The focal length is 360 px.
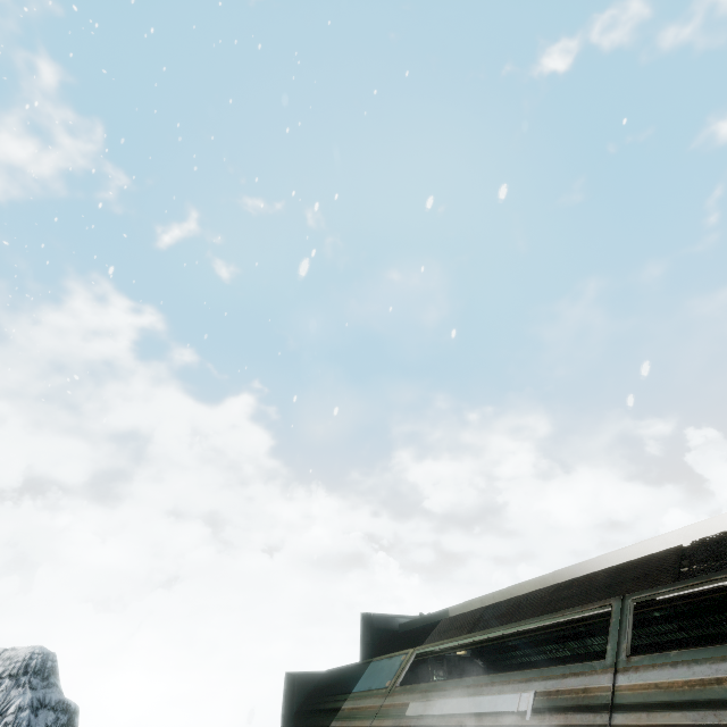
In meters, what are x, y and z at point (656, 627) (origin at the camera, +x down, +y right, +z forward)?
(4.68, 5.18, 6.44)

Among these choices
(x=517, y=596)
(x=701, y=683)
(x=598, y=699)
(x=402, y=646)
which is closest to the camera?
(x=701, y=683)

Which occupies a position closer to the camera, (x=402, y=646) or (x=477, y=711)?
(x=477, y=711)

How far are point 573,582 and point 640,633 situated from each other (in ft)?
9.13

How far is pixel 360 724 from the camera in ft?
16.6

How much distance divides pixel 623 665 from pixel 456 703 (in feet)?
6.47

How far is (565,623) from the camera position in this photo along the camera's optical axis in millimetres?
4352

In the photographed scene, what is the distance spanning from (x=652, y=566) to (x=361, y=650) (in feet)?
22.5

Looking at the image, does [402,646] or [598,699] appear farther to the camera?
[402,646]

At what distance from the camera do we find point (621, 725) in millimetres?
2514

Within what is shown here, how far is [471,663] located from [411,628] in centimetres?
232

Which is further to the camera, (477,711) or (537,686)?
(477,711)

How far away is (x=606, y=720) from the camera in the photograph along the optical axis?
2.62 metres

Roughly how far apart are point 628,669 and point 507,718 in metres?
1.22

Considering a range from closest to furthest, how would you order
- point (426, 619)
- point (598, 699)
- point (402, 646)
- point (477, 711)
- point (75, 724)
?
point (598, 699)
point (477, 711)
point (402, 646)
point (426, 619)
point (75, 724)

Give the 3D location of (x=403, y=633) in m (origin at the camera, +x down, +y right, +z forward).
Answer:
(6.33, 0.95, 8.52)

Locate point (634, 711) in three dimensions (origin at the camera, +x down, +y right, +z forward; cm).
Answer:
(242, 188, 253)

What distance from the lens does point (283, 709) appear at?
7.21m

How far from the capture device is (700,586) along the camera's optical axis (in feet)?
9.71

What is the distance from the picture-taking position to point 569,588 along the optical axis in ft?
17.6

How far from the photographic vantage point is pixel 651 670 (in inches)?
105

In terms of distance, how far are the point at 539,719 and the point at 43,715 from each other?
12.2m

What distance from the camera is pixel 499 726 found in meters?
3.27
